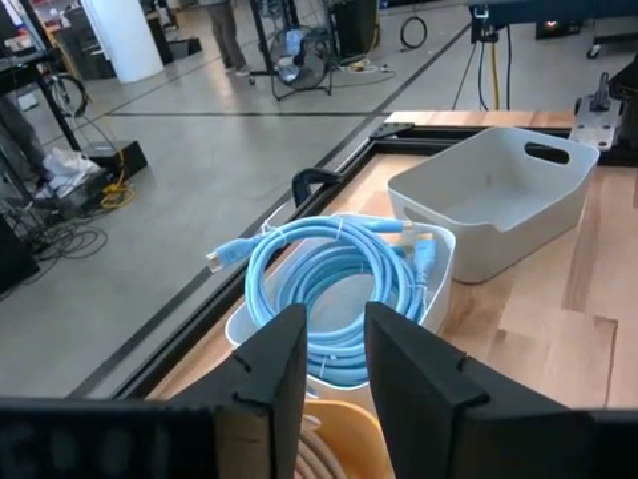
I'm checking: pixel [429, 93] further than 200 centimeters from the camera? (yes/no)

Yes

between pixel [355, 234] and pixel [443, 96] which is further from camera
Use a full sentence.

Out of pixel [355, 234] and pixel [443, 96], the one further from the camera is pixel [443, 96].

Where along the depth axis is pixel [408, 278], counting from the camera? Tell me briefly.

The camera depth at pixel [408, 278] is 39 centimeters.

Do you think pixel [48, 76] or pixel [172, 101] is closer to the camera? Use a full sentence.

Between pixel [48, 76] and pixel [172, 101], the one more in the foreground is pixel [48, 76].

